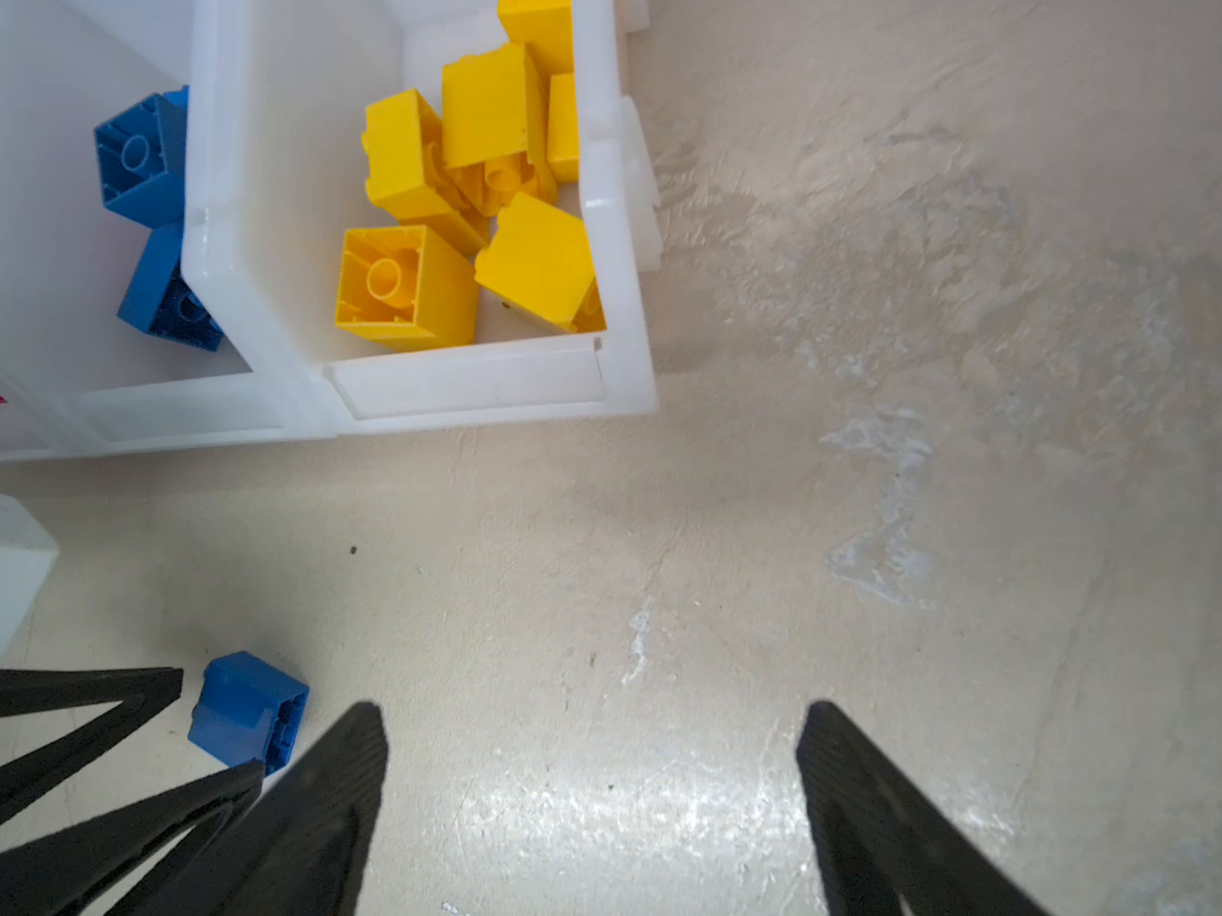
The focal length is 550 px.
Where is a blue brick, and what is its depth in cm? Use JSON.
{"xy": [250, 704], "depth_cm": 21.4}
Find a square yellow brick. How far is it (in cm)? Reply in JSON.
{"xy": [405, 279], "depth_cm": 18.1}
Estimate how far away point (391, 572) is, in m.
0.220
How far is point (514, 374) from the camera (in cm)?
16.8
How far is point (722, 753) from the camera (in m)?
0.180
